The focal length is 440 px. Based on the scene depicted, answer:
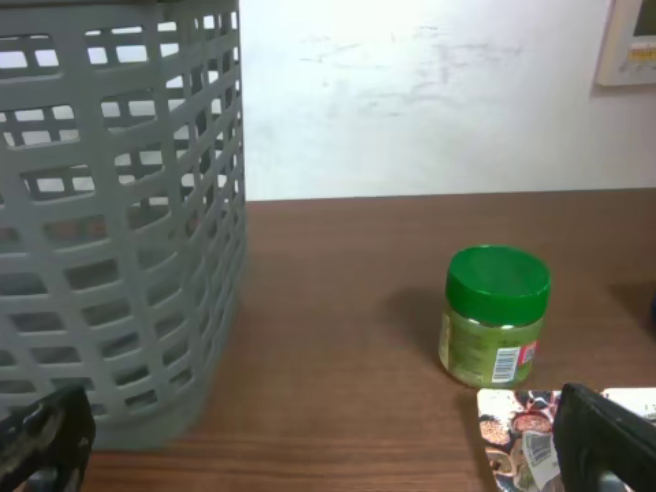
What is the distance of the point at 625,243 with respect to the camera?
481 mm

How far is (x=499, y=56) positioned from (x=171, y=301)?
48.8cm

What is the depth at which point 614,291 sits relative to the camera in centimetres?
40.5

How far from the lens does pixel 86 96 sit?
0.515 ft

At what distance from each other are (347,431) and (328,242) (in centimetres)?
25.4

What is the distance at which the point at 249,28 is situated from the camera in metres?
0.52

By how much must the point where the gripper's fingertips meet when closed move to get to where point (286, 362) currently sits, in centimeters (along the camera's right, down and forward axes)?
(-3.2, 5.5, 24.7)

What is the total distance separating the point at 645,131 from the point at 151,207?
2.063ft

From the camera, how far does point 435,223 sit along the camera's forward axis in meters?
0.54

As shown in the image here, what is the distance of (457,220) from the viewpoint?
54.2 centimetres

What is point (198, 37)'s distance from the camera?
22.4 cm

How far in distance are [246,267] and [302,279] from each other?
2.25 inches

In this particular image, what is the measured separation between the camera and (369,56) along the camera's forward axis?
1.742 feet

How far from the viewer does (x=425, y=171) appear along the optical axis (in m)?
0.60

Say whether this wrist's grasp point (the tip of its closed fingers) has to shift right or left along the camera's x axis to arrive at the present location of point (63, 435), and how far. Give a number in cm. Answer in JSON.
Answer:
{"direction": "left", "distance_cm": 4.7}

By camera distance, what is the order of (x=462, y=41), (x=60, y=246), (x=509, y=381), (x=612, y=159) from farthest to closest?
(x=612, y=159) → (x=462, y=41) → (x=509, y=381) → (x=60, y=246)

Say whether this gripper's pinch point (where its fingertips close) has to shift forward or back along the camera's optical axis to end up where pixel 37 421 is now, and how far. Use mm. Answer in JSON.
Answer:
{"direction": "back", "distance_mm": 20}

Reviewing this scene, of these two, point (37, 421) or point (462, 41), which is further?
point (462, 41)

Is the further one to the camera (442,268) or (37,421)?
(442,268)

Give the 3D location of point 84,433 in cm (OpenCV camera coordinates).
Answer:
(-4.7, 3.6, 8.5)

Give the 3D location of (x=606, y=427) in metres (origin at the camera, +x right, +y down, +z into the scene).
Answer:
(0.046, 0.030, 0.072)

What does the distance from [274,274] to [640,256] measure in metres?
0.38

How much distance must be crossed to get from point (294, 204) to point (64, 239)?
42.6 centimetres

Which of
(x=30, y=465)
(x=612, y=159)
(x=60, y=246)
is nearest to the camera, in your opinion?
(x=30, y=465)

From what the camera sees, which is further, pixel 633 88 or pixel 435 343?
pixel 633 88

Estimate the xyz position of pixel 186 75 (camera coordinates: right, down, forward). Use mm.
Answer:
(-67, -81, 210)

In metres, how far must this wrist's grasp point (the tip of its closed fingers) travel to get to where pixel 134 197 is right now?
0.14
